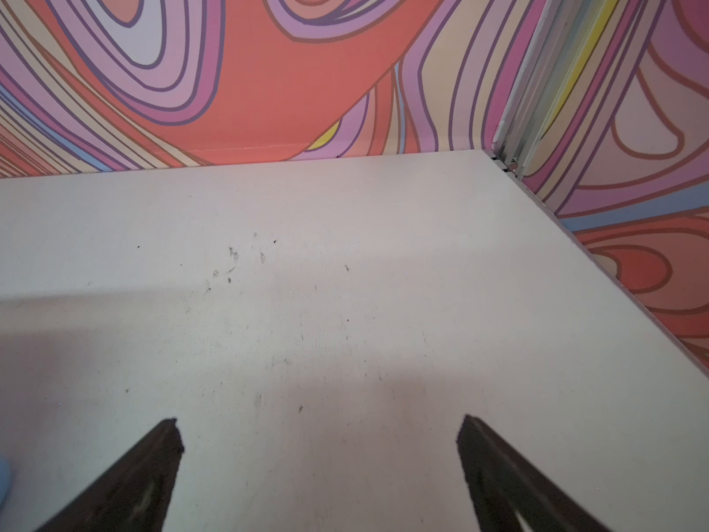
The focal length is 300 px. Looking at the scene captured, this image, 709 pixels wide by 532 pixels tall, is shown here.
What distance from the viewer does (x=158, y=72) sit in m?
0.31

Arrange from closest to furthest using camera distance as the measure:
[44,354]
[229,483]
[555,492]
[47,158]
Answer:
[555,492]
[229,483]
[44,354]
[47,158]

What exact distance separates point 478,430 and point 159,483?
90 mm

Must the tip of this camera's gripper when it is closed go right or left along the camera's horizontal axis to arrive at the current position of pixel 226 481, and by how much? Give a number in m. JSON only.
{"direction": "left", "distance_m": 0.052}

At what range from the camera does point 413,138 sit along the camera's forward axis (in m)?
0.42

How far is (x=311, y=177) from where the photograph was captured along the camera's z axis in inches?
13.57

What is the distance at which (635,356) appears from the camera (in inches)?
8.57

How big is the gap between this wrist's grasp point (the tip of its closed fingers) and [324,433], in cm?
8.0

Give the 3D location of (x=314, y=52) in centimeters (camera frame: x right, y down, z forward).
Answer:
(-4.8, -22.9, 33.5)

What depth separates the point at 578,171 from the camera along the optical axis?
368 mm

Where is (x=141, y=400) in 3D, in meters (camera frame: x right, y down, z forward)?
(-0.129, 0.076, 0.164)

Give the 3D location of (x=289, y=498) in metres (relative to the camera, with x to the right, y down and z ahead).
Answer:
(-0.033, 0.107, 0.143)

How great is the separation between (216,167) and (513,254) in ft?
1.09

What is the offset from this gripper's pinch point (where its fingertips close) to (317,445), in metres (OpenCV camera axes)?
(-0.007, 0.041, 0.067)

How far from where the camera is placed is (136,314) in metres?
0.20

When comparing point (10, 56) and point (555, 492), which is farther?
point (10, 56)

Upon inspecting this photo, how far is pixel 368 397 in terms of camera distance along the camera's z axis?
181mm

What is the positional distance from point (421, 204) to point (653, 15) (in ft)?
0.76

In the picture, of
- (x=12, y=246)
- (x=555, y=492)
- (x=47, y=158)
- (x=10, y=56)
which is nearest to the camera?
(x=555, y=492)

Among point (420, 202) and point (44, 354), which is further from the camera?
point (420, 202)

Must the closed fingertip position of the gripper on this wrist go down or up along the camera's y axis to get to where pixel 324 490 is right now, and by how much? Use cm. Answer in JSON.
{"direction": "down", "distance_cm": 5.4}

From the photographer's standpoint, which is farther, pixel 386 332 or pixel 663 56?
pixel 663 56

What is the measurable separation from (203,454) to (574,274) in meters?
0.29

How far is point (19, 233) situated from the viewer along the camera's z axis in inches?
9.86

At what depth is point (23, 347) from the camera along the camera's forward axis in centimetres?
17.7

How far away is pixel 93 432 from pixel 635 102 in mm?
487

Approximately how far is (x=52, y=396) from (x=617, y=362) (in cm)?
35.4
